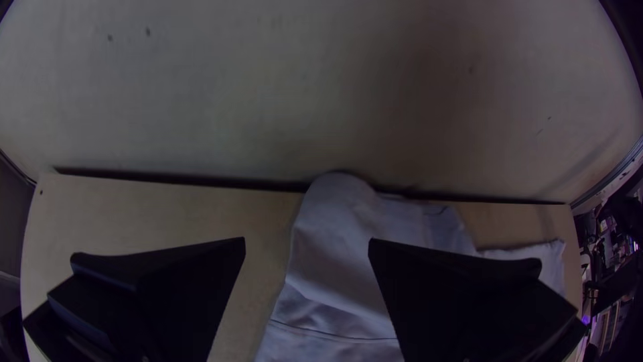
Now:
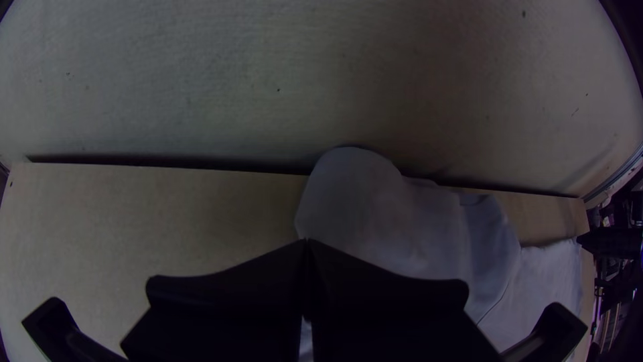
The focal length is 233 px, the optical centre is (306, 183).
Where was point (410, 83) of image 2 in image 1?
[376, 131]
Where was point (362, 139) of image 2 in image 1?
[343, 167]
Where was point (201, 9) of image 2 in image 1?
[234, 87]
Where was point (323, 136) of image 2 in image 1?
[315, 166]
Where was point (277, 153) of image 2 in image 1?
[282, 176]
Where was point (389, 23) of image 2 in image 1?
[358, 96]
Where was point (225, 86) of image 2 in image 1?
[248, 134]
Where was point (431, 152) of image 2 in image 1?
[399, 174]
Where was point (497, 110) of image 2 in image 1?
[451, 142]
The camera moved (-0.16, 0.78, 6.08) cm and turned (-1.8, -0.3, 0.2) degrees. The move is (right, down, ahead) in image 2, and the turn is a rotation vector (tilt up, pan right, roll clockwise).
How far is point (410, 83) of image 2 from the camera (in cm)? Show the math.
Match in image 1: (376, 131)
Lens distortion: too large to triangulate
Depth by eye ≈ 10.5 cm
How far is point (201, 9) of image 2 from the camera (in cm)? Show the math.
Match in image 1: (234, 87)
Lens distortion: too large to triangulate
Depth by eye ≈ 6.7 cm
